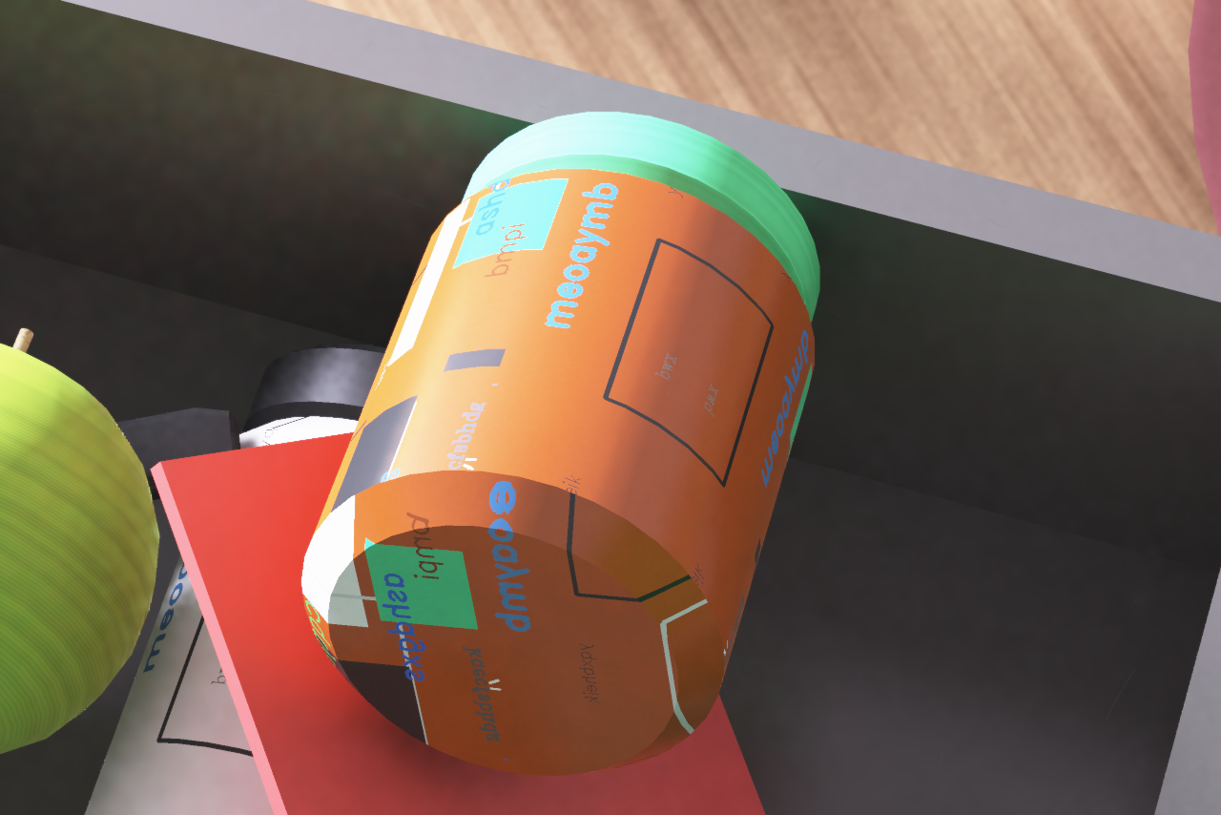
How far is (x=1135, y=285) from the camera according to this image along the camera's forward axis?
744mm

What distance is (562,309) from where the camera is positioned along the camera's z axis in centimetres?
70.3

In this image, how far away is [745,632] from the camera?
0.844 m

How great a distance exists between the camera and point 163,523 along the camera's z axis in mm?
857

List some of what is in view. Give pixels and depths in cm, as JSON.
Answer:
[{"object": "jar", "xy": [571, 449], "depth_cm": 68.2}]

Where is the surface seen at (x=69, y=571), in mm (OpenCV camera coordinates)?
(-90, 27, 731)

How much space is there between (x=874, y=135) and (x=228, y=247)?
0.444 feet

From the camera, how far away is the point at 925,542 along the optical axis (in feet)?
2.790

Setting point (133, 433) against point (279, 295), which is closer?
point (133, 433)

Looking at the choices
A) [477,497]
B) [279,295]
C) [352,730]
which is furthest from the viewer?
[279,295]

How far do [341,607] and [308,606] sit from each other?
11 millimetres

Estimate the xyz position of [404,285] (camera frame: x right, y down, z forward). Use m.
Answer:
(-0.039, -0.023, 0.839)

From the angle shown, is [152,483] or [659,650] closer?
[659,650]

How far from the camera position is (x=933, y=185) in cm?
75.1

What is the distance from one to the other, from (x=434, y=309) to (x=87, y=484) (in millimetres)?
68

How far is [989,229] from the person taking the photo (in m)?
0.747

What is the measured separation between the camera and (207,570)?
720mm

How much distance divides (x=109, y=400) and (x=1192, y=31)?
226mm
